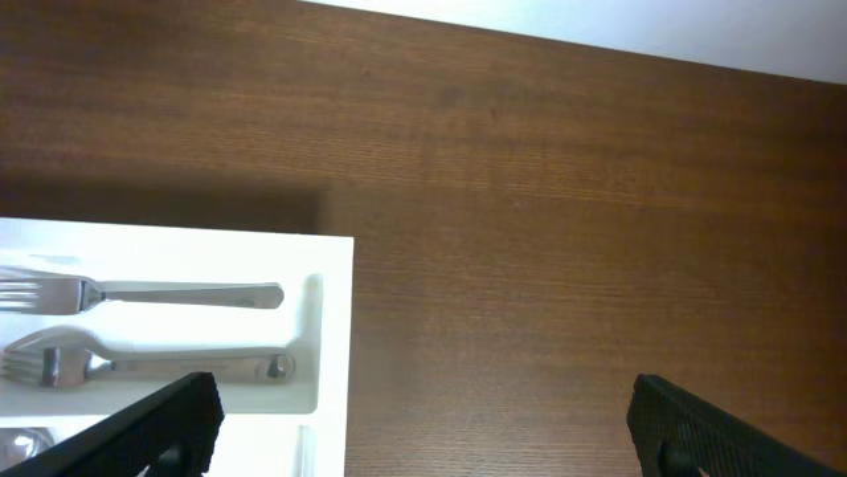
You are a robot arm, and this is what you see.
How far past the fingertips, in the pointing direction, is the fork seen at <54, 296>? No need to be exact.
The fork seen at <54, 296>: 18 cm.
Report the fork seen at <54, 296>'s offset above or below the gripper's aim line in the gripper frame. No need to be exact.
Go 9 cm down.
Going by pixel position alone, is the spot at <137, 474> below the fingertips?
Yes.
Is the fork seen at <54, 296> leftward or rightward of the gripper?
Left!
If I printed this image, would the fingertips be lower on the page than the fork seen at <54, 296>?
Yes.
